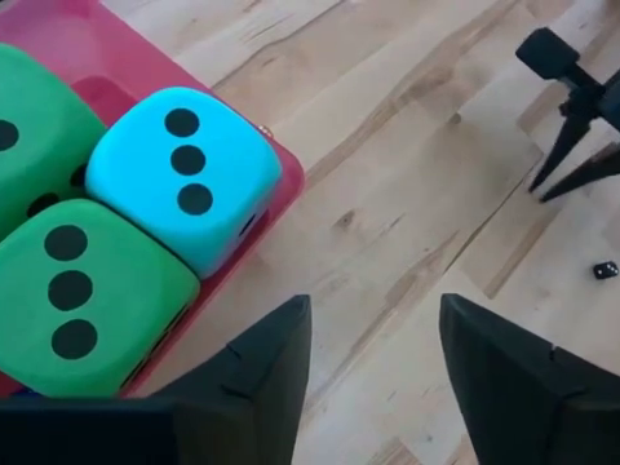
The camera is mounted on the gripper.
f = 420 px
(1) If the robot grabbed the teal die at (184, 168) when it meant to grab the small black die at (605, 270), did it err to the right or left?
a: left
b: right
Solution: a
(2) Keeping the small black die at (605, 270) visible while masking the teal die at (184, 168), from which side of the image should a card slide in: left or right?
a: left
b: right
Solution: a
